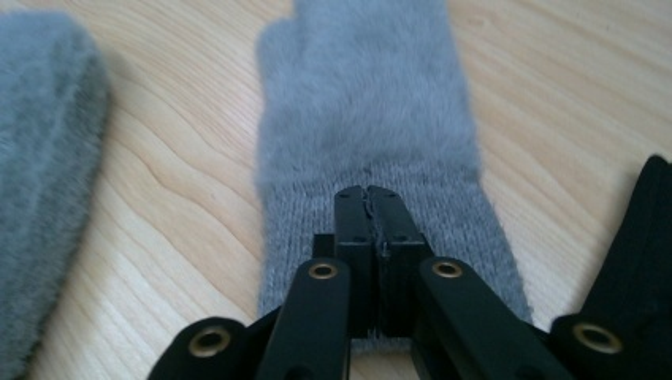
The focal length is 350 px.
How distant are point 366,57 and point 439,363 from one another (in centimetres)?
15.1

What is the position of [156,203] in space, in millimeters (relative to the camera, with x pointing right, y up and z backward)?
(-77, -6, -147)

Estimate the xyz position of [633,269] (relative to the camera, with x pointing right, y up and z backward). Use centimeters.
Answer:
(11.2, -3.0, -12.9)

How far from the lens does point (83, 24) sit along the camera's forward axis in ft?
0.657

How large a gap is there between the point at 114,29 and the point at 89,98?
0.249ft

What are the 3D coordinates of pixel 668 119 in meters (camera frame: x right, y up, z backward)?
(0.168, 0.035, -0.173)

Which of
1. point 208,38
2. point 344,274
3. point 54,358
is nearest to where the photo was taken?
point 344,274

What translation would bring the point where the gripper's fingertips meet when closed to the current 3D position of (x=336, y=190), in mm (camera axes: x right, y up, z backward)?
(-8, 6, -28)

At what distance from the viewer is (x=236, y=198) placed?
0.149m

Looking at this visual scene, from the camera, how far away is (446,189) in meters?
0.140

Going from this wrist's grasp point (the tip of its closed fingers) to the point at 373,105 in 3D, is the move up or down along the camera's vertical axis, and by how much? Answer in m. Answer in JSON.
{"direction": "up", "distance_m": 0.047}

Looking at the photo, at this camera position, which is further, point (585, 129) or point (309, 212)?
point (585, 129)

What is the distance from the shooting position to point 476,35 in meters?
0.200

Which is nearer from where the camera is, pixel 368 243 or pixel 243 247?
pixel 368 243

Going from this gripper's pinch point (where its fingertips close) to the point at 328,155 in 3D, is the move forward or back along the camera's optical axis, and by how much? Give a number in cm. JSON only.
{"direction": "forward", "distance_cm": 4.0}

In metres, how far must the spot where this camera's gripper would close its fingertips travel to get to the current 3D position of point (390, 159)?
0.048

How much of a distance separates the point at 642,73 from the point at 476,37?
0.296 feet

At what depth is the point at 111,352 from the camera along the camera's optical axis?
0.394ft

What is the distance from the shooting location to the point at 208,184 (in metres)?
0.152

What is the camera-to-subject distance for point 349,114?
162mm

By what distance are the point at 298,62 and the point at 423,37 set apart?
0.069m

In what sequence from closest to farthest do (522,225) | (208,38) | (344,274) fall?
1. (344,274)
2. (522,225)
3. (208,38)

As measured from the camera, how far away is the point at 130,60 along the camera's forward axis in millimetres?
186

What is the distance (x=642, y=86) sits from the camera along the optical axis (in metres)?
0.183

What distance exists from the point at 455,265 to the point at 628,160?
148 millimetres

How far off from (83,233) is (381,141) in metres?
0.131

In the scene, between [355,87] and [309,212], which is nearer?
[309,212]
